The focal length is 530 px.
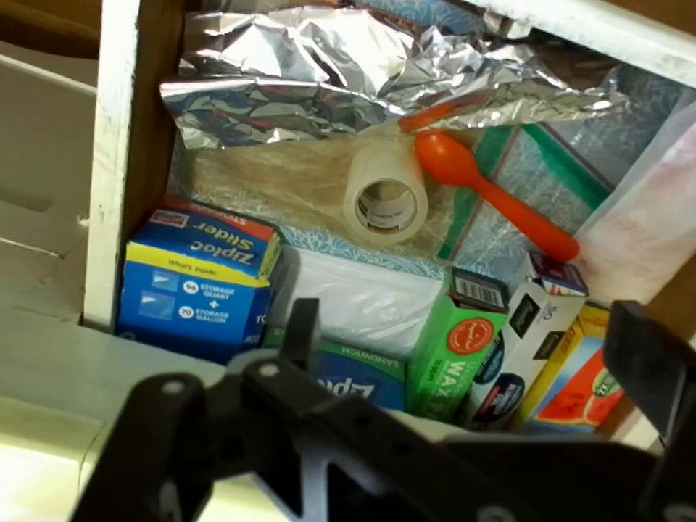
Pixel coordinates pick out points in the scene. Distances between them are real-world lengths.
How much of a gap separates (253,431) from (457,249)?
1.097ft

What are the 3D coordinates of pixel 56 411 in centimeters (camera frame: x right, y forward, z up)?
(-16.1, 29.9, -8.4)

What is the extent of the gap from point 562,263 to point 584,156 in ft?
0.281

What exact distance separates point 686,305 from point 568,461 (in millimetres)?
359

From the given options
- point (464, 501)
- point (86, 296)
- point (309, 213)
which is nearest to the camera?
point (464, 501)

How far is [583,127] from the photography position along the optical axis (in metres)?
0.369

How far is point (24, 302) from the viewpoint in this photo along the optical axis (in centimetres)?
38.1

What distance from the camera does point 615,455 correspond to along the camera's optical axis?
3.60 inches

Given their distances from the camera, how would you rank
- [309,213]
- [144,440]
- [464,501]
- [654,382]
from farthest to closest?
[309,213] → [654,382] → [144,440] → [464,501]

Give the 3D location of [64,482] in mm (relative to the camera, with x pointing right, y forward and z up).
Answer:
(-152, 289, -119)

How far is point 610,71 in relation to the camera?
308mm

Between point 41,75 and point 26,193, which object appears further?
point 41,75

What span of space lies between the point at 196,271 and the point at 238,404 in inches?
10.85

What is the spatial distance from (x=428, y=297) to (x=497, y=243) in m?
0.075

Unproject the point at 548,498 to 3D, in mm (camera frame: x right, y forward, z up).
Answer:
(31, 82, -37)

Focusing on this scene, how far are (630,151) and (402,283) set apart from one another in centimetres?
19.7

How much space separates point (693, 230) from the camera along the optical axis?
36.8cm

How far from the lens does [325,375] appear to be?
1.477 feet

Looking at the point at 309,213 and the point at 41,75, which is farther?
the point at 41,75

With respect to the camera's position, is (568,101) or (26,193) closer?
(568,101)

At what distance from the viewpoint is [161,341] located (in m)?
0.404

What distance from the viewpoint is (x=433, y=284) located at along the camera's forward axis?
1.462 feet

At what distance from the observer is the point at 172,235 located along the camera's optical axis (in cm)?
37.6
